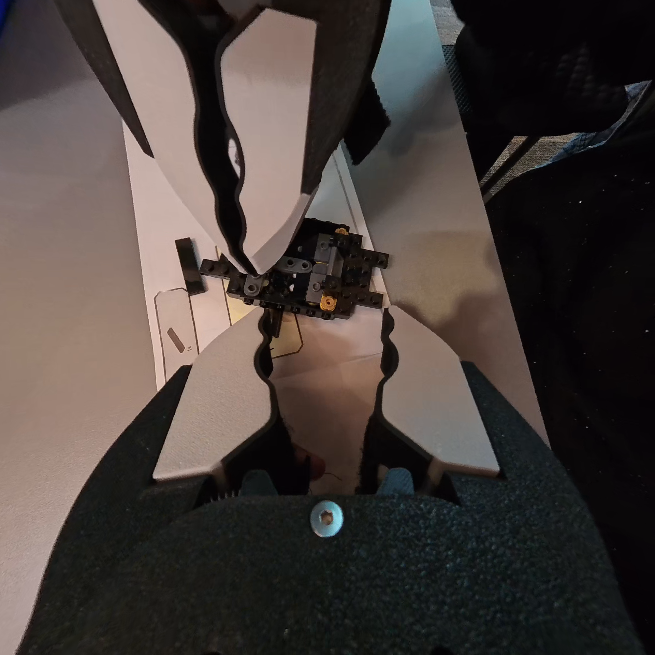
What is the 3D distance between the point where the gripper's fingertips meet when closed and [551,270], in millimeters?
182

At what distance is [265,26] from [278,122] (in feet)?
0.062

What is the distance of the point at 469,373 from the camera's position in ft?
0.284

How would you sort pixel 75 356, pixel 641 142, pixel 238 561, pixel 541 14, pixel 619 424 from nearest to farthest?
1. pixel 238 561
2. pixel 75 356
3. pixel 619 424
4. pixel 541 14
5. pixel 641 142

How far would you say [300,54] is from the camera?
2.69 inches

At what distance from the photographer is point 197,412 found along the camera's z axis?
0.075m

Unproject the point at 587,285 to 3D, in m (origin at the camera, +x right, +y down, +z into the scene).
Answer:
(0.177, -0.028, 0.186)

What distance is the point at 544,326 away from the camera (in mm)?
191

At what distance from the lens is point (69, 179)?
15.6 cm

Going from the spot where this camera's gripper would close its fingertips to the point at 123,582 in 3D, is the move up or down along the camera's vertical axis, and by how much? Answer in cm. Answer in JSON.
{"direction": "down", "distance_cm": 4.8}

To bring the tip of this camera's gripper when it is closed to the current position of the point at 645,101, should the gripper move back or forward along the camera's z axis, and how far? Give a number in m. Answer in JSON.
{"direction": "forward", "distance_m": 0.147}

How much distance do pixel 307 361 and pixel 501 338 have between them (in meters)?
0.115

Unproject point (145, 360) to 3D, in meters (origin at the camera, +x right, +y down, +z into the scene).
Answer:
(-0.091, 0.017, 0.138)

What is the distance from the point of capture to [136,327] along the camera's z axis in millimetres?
141

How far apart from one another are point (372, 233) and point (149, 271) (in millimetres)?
128

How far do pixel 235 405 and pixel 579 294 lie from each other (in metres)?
0.230

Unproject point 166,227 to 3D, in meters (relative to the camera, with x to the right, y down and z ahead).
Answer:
(-0.090, -0.057, 0.155)

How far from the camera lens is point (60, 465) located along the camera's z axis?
0.406 ft

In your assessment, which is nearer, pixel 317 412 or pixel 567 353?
pixel 317 412

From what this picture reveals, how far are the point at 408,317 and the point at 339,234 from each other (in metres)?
0.063

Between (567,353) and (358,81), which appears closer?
(358,81)

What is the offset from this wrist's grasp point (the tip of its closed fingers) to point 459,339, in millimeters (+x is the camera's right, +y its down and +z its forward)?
(77, 15, 15)

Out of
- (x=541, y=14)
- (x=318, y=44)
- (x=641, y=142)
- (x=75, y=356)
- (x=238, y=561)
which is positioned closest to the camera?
(x=238, y=561)

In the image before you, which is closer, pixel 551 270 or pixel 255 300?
pixel 255 300

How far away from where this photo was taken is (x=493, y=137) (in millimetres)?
304

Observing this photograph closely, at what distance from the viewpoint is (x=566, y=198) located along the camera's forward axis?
0.777 ft

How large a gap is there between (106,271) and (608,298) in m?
0.300
